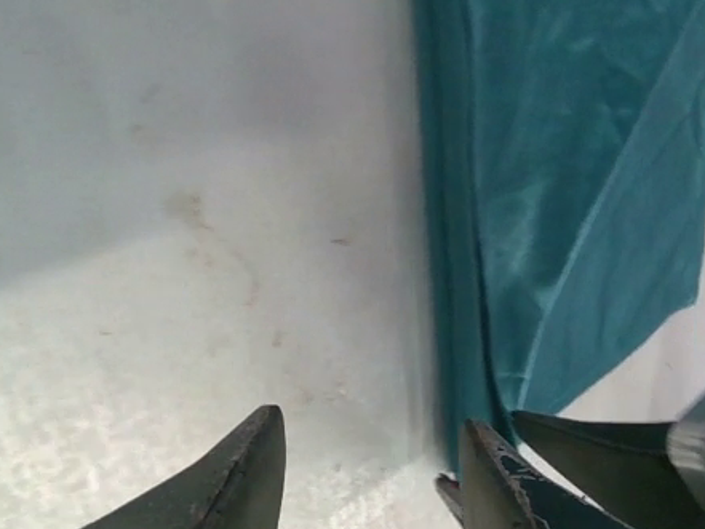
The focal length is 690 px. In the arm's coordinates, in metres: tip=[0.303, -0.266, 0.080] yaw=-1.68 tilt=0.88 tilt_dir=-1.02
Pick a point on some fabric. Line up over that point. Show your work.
Fabric: pixel (574, 53)
Spot straight below the gripper: (197, 345)
Gap right in the picture ≈ 0.172 m
Gap up in the picture ≈ 0.079 m
Picture right, in the arm's axes = (cos(yaw), sin(yaw)) = (cos(-1.68), sin(-1.68)) = (-0.109, -0.994)
Picture up, in the arm's axes = (-sin(yaw), cos(yaw)) = (0.994, -0.109)
Move = gap right × picture right + gap up × picture up = 0.172 × (-0.109, -0.994) + 0.079 × (0.994, -0.109) = (0.060, -0.180) m
Goal = tip + move = (0.303, -0.266) + (0.060, -0.180) = (0.363, -0.446) m
Distance to move = √(0.060² + (-0.180)²) = 0.190 m
Lined up before moving (within 0.02 m)? 0.190 ≥ 0.02, so no
